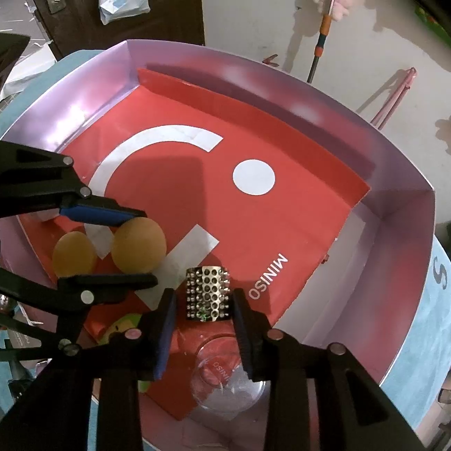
Input: how wide would u say the perforated metal cylinder is
(A) 11.4 cm
(B) 2.4 cm
(C) 5.3 cm
(D) 1.1 cm
Output: B
Input: How far is the perforated metal cylinder from where the picture was taken?
(A) 11.3 cm
(B) 16.8 cm
Output: A
